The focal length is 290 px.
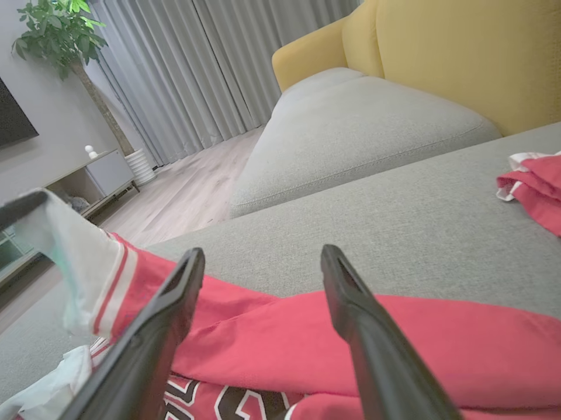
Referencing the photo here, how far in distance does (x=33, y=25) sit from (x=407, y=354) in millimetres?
3783

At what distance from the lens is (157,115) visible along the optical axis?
3.703 meters

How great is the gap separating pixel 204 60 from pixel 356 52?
2.178 meters

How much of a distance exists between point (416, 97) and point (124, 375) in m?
0.847

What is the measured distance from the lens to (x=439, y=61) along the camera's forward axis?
2.580 feet

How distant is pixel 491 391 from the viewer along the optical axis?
0.117 m

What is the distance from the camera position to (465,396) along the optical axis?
11.9 cm

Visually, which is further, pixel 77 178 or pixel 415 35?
pixel 77 178

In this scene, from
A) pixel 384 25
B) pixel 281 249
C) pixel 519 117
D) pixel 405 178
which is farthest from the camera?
pixel 384 25

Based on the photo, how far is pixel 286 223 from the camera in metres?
0.362

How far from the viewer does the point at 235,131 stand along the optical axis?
12.354 feet

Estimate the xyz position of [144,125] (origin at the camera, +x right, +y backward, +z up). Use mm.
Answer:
(-1790, -3756, 1115)

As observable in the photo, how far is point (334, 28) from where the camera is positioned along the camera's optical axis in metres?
2.458

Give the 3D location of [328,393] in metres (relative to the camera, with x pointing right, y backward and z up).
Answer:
(0.025, -0.147, -0.097)

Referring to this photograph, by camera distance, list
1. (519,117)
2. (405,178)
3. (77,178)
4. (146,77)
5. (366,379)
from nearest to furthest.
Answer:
(366,379)
(405,178)
(519,117)
(77,178)
(146,77)

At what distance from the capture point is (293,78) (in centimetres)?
269.2

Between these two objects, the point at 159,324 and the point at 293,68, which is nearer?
the point at 159,324

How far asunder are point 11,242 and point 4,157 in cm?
82.1

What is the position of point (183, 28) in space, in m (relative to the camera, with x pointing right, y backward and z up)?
(-1.077, -3.272, 2.016)

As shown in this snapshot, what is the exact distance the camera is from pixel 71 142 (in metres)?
2.733

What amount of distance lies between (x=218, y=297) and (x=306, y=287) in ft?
0.249

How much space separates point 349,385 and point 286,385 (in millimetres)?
37
